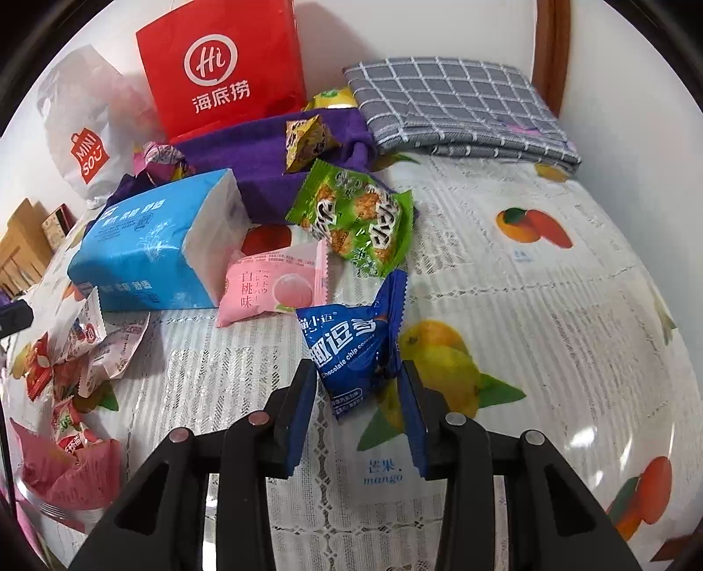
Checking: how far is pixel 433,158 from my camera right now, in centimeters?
26.7 cm
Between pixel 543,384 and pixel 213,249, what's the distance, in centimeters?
20.9 cm
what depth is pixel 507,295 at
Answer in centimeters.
15.4 cm
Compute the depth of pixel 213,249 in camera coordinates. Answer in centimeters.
15.0 cm
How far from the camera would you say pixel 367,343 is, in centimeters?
10.8 cm
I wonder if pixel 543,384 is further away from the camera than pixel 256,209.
no
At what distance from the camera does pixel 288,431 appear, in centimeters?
6.9 cm
